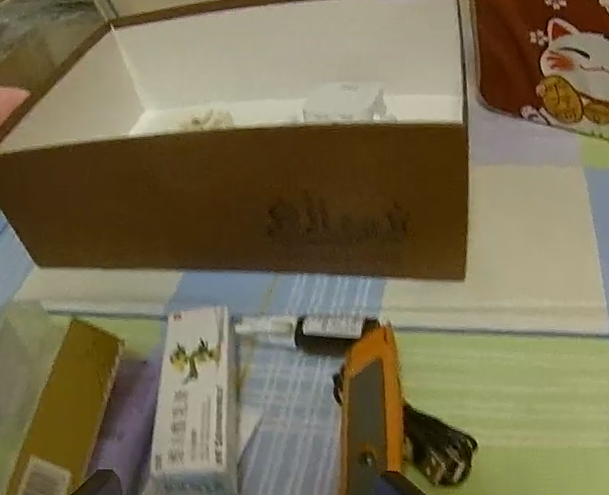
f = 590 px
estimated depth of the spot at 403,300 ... 37.6 cm
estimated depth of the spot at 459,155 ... 31.3 cm
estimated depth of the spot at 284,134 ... 32.6 cm
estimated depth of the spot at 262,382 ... 34.8 cm
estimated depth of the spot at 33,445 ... 26.3 cm
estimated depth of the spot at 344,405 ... 29.2 cm
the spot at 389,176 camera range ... 33.2 cm
